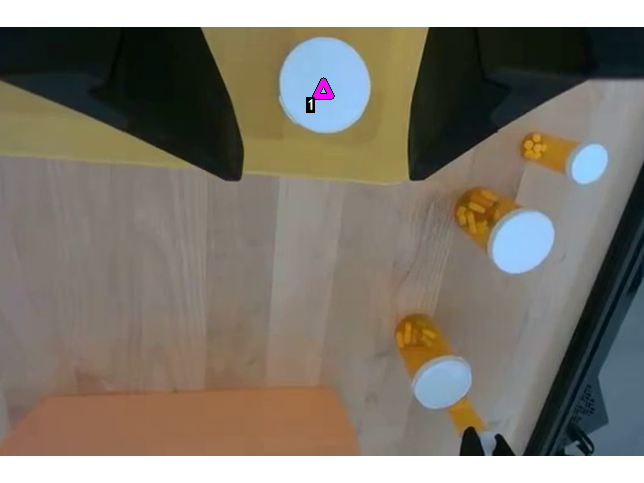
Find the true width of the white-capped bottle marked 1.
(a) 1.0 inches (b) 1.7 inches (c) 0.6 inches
(b) 1.7 inches

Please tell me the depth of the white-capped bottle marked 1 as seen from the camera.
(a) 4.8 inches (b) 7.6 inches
(b) 7.6 inches

